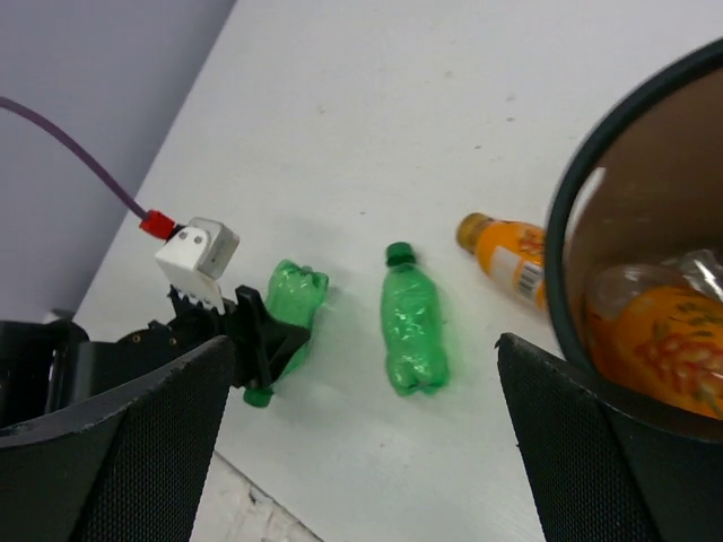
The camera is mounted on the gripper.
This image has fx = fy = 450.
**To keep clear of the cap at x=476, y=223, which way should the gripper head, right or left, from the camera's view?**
Left

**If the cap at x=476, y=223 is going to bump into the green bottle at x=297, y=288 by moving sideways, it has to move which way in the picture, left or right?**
Left

